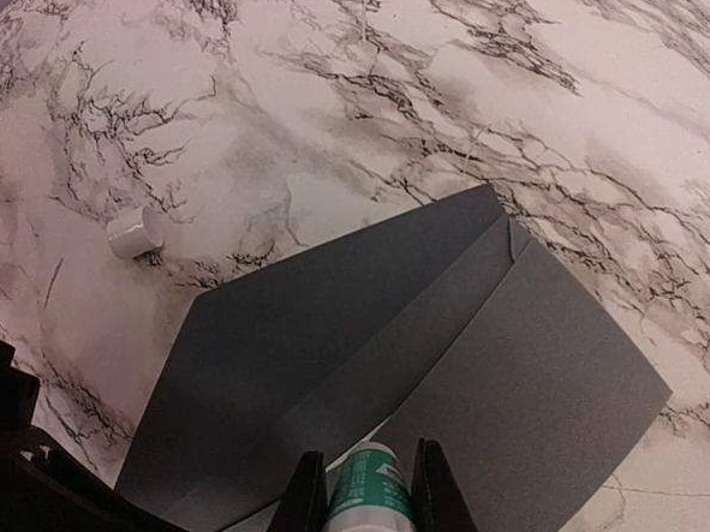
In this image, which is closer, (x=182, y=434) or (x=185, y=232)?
(x=182, y=434)

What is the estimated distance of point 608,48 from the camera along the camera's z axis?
190mm

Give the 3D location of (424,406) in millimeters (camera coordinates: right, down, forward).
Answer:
(26, 51, 145)

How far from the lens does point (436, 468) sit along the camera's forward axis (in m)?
0.08

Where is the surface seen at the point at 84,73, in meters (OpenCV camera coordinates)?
(-0.188, -0.133, 0.224)

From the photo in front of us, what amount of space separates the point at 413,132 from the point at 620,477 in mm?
177

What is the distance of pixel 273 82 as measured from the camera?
199 mm

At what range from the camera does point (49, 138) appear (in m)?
0.21

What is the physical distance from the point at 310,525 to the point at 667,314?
0.17m

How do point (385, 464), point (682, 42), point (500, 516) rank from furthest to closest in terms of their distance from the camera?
point (682, 42) → point (500, 516) → point (385, 464)

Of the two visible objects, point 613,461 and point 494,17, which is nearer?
point 613,461

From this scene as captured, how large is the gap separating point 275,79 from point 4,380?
183 millimetres

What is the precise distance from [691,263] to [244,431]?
0.21 meters

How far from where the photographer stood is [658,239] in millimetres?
157

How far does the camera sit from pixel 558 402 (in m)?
0.14

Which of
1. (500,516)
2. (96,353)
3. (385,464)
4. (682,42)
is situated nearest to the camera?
(385,464)

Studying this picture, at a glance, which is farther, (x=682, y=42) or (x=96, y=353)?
(x=682, y=42)

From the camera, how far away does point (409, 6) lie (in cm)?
20.8

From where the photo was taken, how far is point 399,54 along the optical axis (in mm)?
197

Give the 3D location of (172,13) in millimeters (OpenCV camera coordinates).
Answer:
(-126, -173, 229)

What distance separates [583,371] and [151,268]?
191 mm

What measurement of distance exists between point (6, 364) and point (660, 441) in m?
0.25

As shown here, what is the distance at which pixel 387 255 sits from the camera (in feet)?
0.52
